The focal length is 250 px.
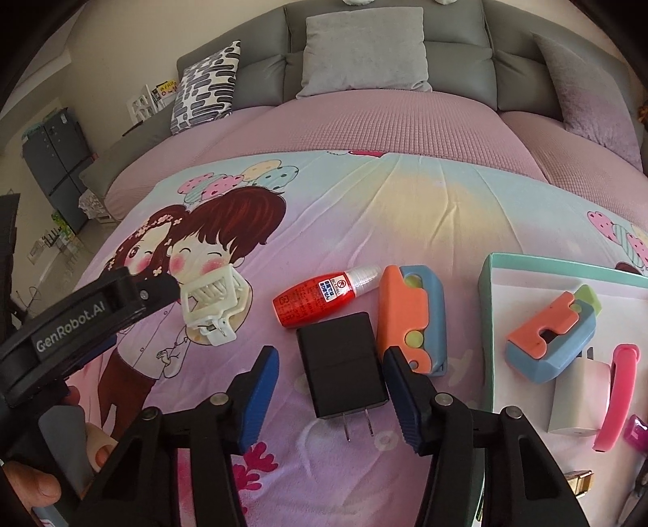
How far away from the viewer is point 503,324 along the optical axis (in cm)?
12.9

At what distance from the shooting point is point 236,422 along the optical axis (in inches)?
2.67

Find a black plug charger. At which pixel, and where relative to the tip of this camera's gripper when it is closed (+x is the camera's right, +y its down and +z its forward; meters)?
[342, 365], offset (0.006, 0.003, -0.009)

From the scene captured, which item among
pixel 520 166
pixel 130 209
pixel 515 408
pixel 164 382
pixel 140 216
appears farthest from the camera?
pixel 130 209

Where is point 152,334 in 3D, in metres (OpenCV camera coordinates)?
(-0.160, 0.043, 0.183)

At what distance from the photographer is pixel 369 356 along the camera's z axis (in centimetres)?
12.0

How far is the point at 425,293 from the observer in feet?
0.460

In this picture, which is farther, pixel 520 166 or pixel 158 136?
pixel 158 136

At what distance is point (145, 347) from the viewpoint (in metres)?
0.175

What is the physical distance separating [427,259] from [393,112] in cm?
39.1

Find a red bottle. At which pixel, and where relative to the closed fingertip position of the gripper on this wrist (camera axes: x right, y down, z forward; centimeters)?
[320, 298], offset (-0.6, -2.9, 2.6)

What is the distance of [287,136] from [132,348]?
0.419 metres

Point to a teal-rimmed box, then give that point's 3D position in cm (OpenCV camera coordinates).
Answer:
[488, 324], at (8.7, 2.1, 11.5)

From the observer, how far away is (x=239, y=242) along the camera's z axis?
222 mm

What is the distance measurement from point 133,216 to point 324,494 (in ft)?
1.604

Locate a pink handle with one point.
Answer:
(616, 397)

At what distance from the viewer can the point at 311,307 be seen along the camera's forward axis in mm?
154

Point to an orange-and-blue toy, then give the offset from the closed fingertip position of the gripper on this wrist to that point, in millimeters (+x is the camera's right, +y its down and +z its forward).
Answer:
(409,320), offset (44, -17, 4)

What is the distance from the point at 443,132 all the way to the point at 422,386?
15.86 inches

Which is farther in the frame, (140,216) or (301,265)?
(140,216)

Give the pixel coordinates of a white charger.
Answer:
[579,393]

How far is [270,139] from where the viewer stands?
413 millimetres

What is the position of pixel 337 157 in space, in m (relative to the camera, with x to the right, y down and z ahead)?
(0.011, -0.167, 0.292)
